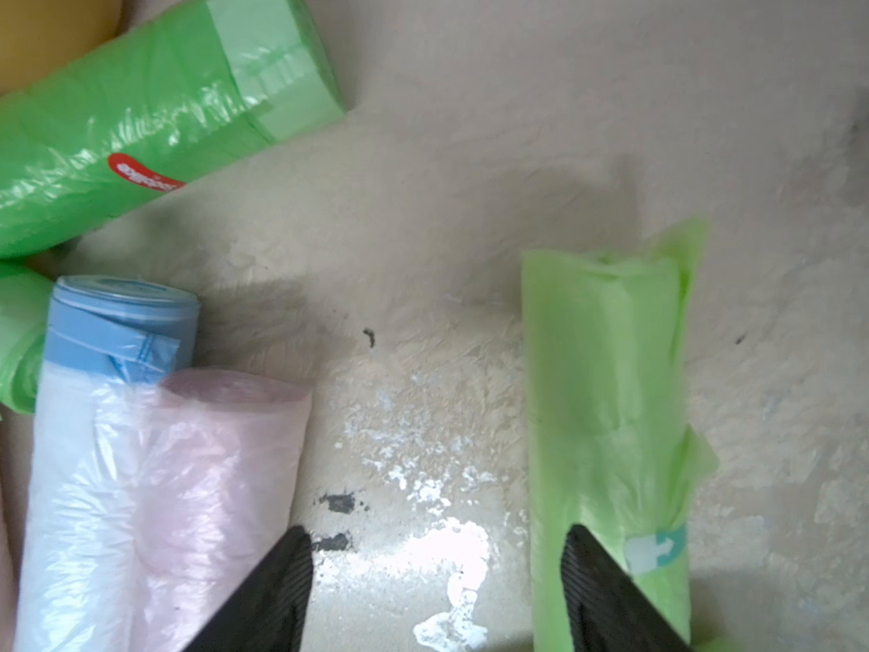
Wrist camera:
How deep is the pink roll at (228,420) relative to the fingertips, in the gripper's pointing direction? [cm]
3.7
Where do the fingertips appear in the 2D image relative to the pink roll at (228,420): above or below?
below
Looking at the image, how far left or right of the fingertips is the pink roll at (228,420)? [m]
left: 0.066
